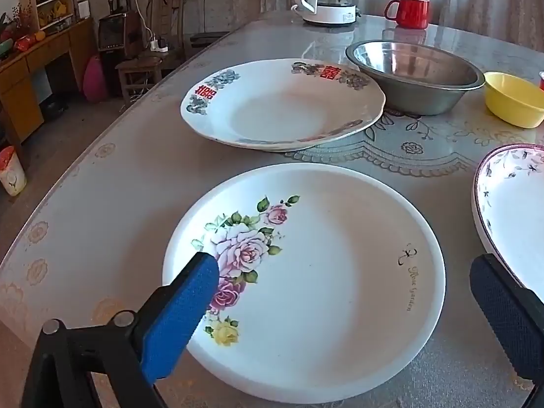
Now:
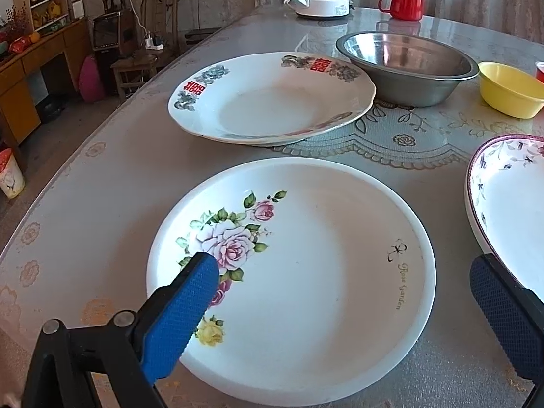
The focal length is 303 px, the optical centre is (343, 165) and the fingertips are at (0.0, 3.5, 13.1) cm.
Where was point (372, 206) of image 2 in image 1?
[383, 211]
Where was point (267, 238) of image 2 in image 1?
[280, 242]
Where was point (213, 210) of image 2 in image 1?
[227, 213]
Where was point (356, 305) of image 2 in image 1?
[368, 307]
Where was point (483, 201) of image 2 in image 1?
[489, 208]
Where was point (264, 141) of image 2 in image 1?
[277, 146]
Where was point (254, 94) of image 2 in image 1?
[265, 99]
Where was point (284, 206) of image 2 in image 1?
[296, 210]
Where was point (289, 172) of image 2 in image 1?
[302, 177]
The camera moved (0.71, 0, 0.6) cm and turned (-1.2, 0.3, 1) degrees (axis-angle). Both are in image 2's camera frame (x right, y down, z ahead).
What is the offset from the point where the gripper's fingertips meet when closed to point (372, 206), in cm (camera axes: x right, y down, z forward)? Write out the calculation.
Match in image 1: (383, 211)
Lens distortion: small
Corrected for the turn = (383, 211) rotated by (1.2, -0.3, -1) degrees = (382, 204)
Parallax in x = 382 − 372 = 10 px
Pixels from centre = 382 − 343 = 39 px
Depth = (focal length × move right − pixels from centre × move ahead) / parallax = (303 × 0.71 − 39 × 0.6) / 10 = (215.13 − 23.4) / 10 = 191.73 / 10 = 19.2 cm
Right of the camera = (x − centre x) × depth / focal length = (372 − 343) × 19.2 / 303 = 1.8 cm
Down from the camera = (y − centre y) × depth / focal length = (206 − 165) × 19.2 / 303 = 2.6 cm
Offset = (right, down, depth) − fingertips = (1.8, 2.6, 19.2) − (0.0, 3.5, 13.1) = (1.8, -0.9, 6.1) cm
Between the fingers? no
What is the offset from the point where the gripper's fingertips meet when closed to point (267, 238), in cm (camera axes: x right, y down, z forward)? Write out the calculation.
Match in image 1: (280, 242)
Lens distortion: too large to triangulate
Depth by eye ≈ 17.8 cm
Right of the camera ≈ -4.7 cm
Down from the camera ≈ 4.5 cm
Offset = (right, down, depth) − fingertips = (-4.7, 4.5, 17.8) − (0.0, 3.5, 13.1) = (-4.7, 1.0, 4.7) cm
Between the fingers? no
